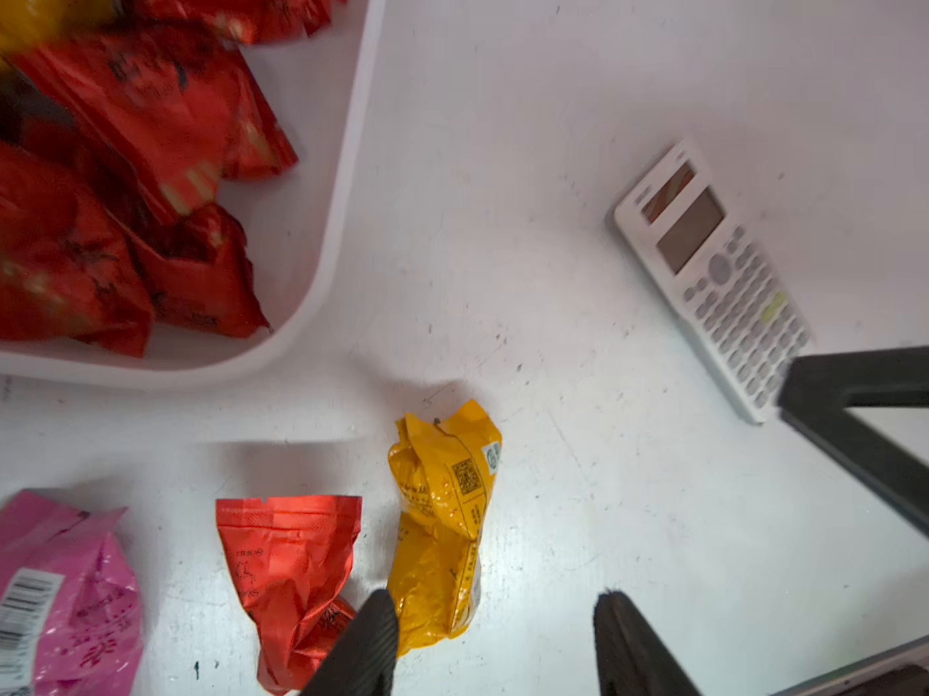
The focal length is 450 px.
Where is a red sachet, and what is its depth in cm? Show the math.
Pixel: (162, 99)
Endpoints: (99, 159), (223, 45)
Span in the image = sqrt((223 - 99)^2 + (159 - 45)^2) = 168 px
Physical span: about 6.2 cm
Distance = focal length * physical span / span in the image = 450 * 6.2 / 168 = 16.6 cm
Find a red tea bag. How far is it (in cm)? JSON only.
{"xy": [260, 8], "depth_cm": 17.3}
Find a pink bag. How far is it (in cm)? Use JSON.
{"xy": [30, 660], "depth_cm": 14.2}
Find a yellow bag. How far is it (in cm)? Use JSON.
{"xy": [446, 459], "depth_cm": 18.6}
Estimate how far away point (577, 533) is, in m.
0.266
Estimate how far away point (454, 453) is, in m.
0.190
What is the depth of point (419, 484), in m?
0.181
